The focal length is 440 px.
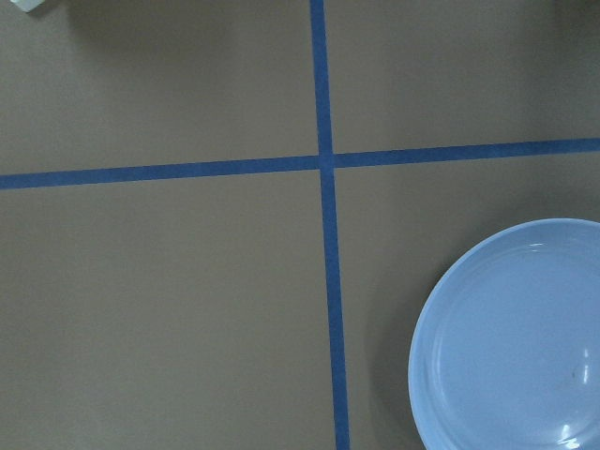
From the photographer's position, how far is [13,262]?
30.4 cm

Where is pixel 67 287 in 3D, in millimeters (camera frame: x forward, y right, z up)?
(305, -163, -42)

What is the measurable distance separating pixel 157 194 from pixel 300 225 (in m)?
0.103

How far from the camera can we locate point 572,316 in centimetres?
30.8

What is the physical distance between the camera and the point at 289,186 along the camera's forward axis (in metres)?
0.307

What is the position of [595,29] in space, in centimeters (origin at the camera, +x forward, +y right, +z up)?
(31.1, 21.3, 14.3)

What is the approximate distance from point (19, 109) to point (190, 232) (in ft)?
0.485

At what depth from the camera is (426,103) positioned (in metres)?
0.309

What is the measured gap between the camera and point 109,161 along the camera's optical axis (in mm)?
306

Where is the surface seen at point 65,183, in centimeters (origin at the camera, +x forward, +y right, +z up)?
(30.5, -16.5, 3.1)

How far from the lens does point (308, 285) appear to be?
0.308 metres

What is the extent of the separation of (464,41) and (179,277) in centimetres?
26.2

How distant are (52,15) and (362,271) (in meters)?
0.283

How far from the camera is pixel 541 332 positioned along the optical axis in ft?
1.011

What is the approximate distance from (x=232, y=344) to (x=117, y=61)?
21.5 cm

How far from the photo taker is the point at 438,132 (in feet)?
1.015

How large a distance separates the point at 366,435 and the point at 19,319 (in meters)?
0.258

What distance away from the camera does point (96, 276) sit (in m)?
0.305
